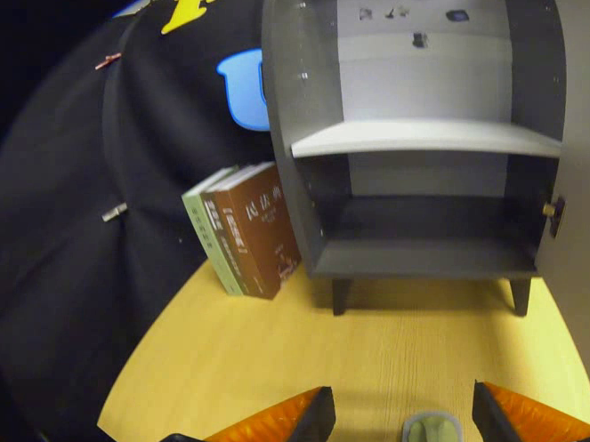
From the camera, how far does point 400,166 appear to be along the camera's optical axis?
61.5cm

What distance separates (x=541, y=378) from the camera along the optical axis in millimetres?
228

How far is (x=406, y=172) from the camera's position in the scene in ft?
2.019

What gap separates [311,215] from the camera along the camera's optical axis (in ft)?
1.422

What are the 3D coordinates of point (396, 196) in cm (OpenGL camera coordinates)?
(22.4, 6.8, -63.2)

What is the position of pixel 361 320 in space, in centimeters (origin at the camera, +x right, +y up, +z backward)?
(10.5, -18.9, -44.8)

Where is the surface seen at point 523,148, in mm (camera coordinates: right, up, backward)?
(249, 114, -255)

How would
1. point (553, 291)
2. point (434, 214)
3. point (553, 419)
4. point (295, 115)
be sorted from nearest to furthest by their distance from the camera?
point (553, 419) < point (553, 291) < point (295, 115) < point (434, 214)

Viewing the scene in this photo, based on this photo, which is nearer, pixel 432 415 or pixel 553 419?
pixel 553 419

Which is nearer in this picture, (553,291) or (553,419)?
(553,419)

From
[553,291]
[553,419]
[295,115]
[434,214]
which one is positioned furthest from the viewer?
[434,214]

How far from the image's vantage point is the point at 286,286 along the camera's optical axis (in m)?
0.594

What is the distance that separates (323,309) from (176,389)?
340 mm

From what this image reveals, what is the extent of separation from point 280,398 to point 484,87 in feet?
2.352

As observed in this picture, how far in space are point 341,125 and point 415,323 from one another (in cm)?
41.7

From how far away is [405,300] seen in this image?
463 mm

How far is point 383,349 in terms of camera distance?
0.378 m

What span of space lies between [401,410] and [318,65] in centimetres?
59.6

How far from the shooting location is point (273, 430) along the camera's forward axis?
3.51 inches

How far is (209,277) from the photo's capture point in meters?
0.719

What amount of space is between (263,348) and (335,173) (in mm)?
382

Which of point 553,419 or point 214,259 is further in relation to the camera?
point 214,259

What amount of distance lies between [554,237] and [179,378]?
66.0 cm
